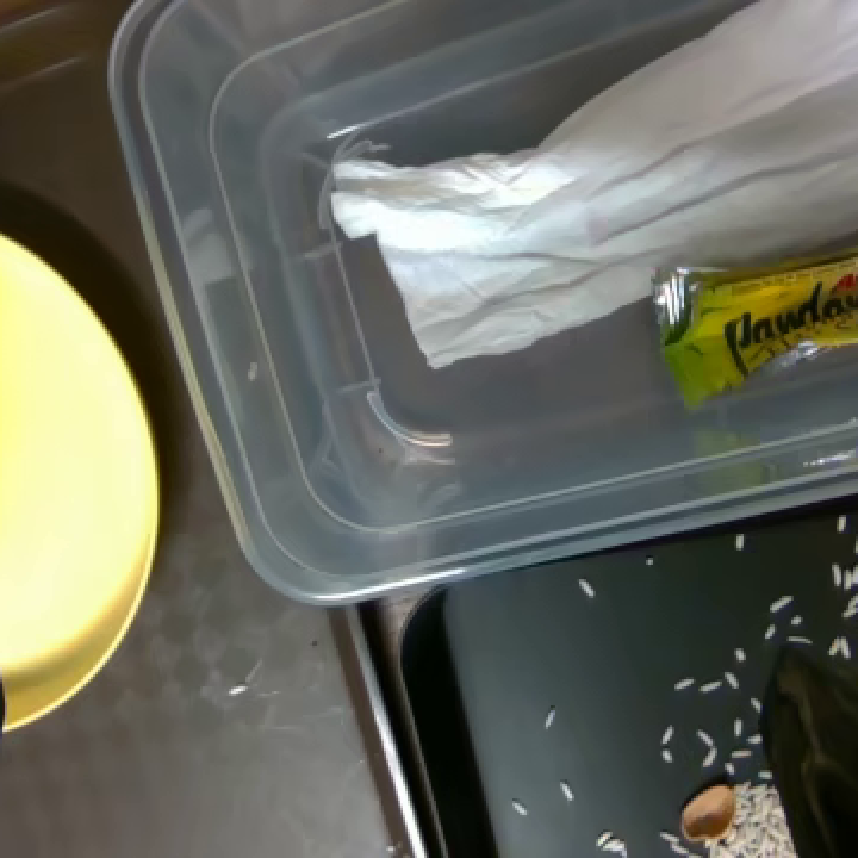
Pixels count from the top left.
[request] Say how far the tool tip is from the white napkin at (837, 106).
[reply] 21.2 cm
